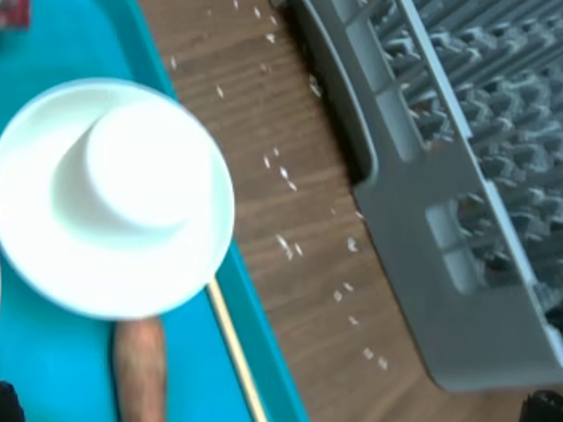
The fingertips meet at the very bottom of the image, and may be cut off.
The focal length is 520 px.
Question: Estimate the sideways and vertical offset of the teal tray at pixel (87, 39) from the gripper's line of sight. Report lengths in mm.
Answer: left 113 mm; up 35 mm

Question: how far do I still have to push forward to be even with the teal tray at pixel (87, 39)
Report lengths in mm.
Answer: 262 mm

